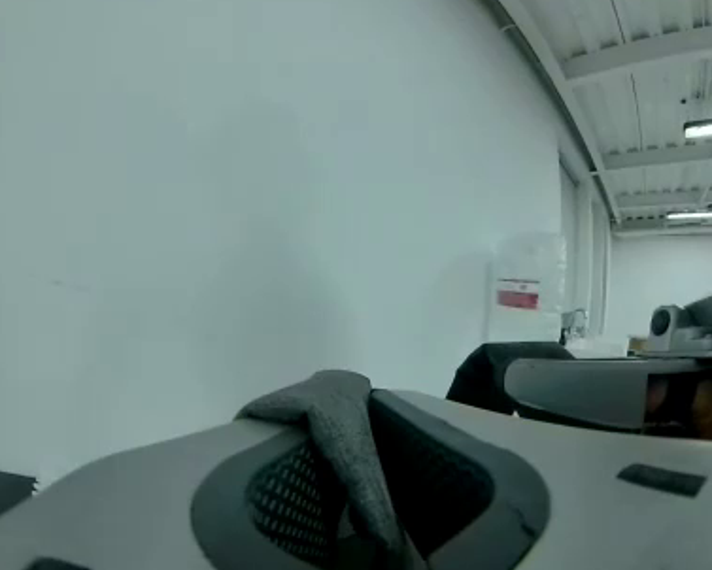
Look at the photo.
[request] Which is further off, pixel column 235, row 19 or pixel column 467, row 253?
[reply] pixel column 467, row 253
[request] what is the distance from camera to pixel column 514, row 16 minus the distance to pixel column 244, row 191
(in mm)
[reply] 520
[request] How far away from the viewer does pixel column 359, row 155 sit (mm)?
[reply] 680
